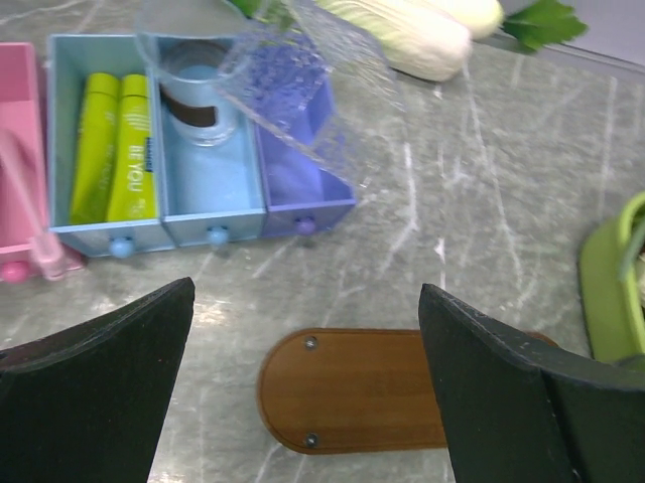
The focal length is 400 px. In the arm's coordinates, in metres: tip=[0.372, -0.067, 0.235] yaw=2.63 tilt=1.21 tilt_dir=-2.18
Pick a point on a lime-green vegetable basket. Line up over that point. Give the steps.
Lime-green vegetable basket: at (610, 299)
Where the gripper would land: (255, 338)
Error right in the image: about 0.340 m
Error up in the image: about 0.043 m
Image right, in the arm's axes = (cos(yaw), sin(yaw)) = (cos(2.63), sin(2.63)) = (-0.872, 0.490)
Image up, in the arm's axes = (-sin(yaw), cos(yaw)) = (-0.490, -0.872)
Move = error right * image right + error up * image up = 0.340 * (-0.872, 0.490) + 0.043 * (-0.490, -0.872) = (-0.318, 0.129) m
Target = tip + move = (0.372, -0.067) + (-0.318, 0.129) = (0.054, 0.062) m
Length of the move = sqrt((-0.318)^2 + 0.129^2) = 0.343 m
Lined up before moving (within 0.02 m)? 0.343 >= 0.02, so no
